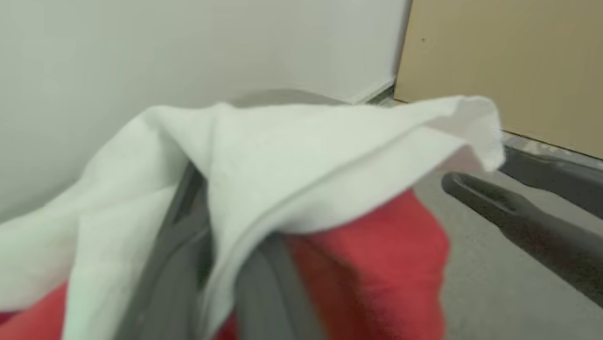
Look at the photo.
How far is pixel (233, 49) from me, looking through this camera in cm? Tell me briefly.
The depth is 69.7 cm.

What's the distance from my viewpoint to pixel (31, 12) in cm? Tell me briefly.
The camera is 40.5 cm from pixel (31, 12).

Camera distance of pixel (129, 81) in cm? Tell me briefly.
Depth: 54.9 cm.

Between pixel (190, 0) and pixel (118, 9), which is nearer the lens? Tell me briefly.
Pixel (118, 9) is closer to the camera.

